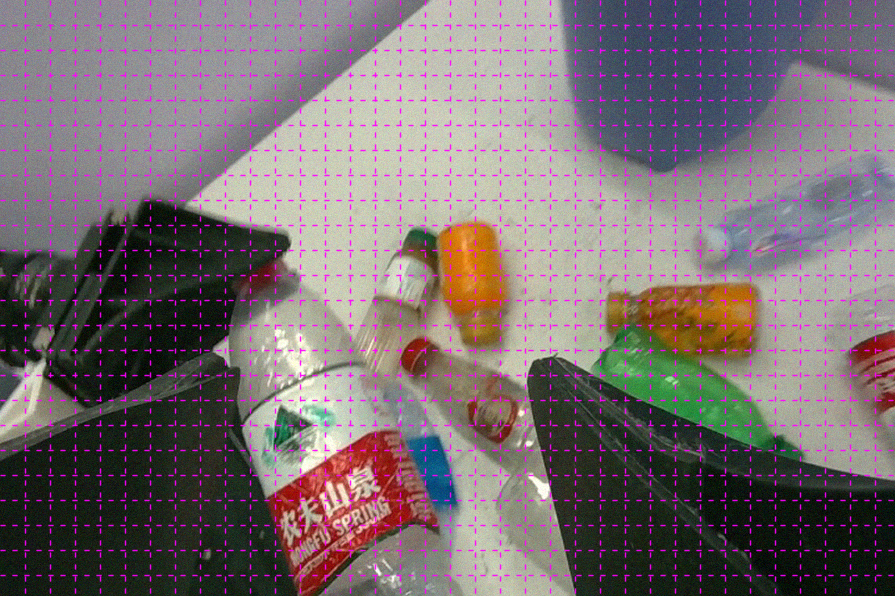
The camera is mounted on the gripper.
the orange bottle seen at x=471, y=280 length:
12.2 cm
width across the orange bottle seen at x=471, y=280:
6.3 cm
